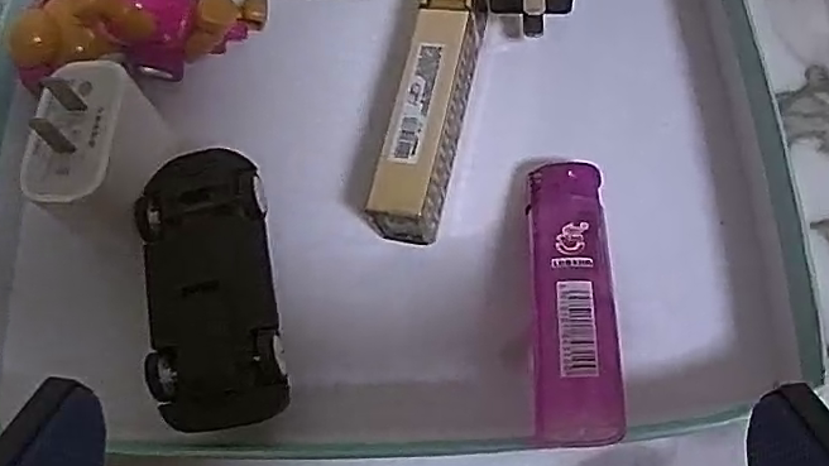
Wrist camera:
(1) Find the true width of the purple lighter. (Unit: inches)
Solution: 0.7 inches
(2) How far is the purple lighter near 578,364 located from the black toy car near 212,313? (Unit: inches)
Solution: 3.5 inches
